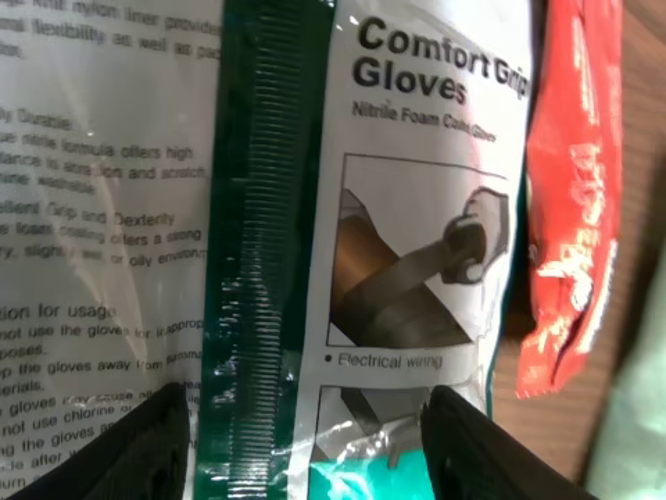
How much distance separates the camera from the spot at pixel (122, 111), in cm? 7.2 cm.
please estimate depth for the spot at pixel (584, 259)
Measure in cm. 11.3 cm.
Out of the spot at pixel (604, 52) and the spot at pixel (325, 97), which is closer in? The spot at pixel (325, 97).
